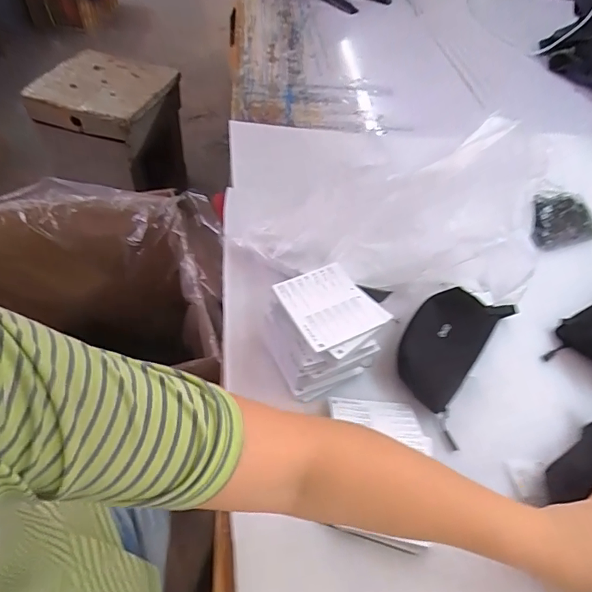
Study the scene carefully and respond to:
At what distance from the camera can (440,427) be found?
52.3 cm

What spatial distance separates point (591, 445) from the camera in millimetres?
479

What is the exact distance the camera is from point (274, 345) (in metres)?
0.558

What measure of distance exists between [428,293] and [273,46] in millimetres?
958

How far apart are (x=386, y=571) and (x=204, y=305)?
554mm

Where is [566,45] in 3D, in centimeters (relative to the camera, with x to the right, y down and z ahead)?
(81.5, -75.5, 135.1)

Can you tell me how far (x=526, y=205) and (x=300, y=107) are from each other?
2.054 ft

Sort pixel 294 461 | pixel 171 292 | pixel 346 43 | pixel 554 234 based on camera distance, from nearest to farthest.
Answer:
pixel 294 461 → pixel 554 234 → pixel 171 292 → pixel 346 43

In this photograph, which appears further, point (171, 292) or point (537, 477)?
point (171, 292)

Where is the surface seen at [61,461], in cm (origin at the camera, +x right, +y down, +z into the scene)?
(-10.4, 7.3, 19.8)

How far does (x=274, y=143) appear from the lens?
1027mm

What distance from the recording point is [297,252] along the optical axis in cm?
61.2

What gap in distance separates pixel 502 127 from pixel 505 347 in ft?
0.933

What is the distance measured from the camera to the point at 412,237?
556 mm

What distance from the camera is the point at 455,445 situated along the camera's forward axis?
20.28 inches

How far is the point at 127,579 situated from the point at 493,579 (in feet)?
1.102

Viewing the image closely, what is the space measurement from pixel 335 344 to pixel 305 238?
186 millimetres

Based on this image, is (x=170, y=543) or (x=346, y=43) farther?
(x=346, y=43)

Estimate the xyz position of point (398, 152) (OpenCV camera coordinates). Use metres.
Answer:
(0.239, -0.334, 1.043)

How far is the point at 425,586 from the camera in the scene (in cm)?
41.5

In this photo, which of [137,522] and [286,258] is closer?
[137,522]

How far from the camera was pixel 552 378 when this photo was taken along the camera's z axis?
0.592 meters

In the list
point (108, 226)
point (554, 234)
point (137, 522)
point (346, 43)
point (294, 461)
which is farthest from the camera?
point (346, 43)
